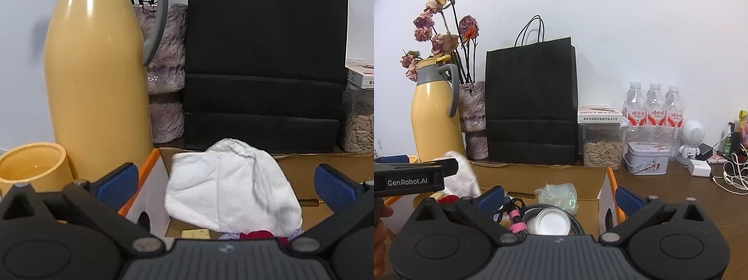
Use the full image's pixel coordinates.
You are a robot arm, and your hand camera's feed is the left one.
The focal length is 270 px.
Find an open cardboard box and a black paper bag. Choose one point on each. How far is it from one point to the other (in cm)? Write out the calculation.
Open cardboard box: at (346, 161), depth ≈ 28.9 cm
Black paper bag: at (265, 58), depth ≈ 41.4 cm
Gap in the image plane ≈ 16.0 cm
Depth gap = 41.4 - 28.9 = 12.5 cm
Distance = √(gap in the image plane² + depth gap²) = √(16.0² + 12.5²) = 20.3 cm
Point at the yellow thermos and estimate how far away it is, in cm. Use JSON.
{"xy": [96, 76], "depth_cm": 27.3}
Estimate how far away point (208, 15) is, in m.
0.408
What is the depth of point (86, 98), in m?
0.273
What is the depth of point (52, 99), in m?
0.277
